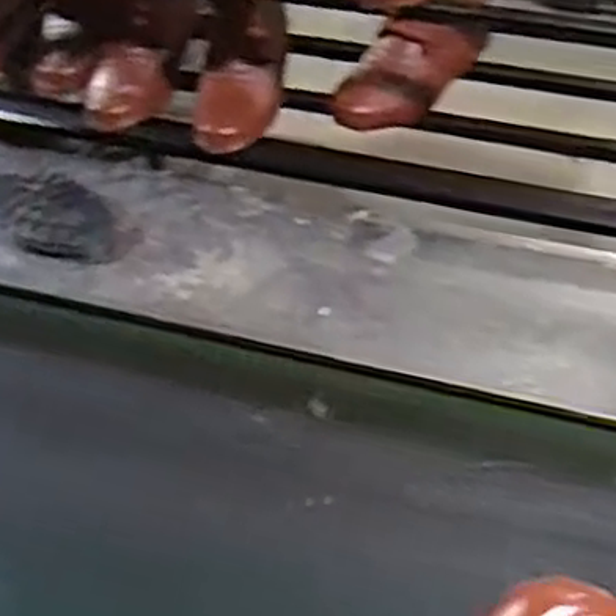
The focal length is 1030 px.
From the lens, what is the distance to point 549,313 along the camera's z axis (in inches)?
44.63

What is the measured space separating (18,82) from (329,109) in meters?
0.411

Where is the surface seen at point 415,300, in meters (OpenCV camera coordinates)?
(0.121, -0.009, 1.152)

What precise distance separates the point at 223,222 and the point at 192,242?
0.047 metres

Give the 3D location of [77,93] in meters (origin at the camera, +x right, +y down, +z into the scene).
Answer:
(-0.289, -0.270, 1.283)

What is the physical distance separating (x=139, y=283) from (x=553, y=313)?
1.549 feet

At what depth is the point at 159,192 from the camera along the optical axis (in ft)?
4.153

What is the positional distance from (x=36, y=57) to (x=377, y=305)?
55.2cm

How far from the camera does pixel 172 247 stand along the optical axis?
1.216m

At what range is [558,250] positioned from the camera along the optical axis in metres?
1.172

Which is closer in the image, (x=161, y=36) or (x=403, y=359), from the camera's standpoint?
(x=403, y=359)

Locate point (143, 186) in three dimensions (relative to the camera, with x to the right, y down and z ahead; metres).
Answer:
(-0.204, -0.153, 1.278)

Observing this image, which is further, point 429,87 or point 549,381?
point 429,87

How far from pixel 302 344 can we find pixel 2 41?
1.859 ft

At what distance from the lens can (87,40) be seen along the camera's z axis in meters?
1.291

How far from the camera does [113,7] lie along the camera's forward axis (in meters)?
1.271

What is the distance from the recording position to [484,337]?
3.731 feet

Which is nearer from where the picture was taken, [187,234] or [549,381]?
[549,381]

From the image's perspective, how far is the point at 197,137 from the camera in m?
1.225

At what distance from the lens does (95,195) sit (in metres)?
1.252

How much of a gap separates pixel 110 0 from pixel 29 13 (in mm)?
111
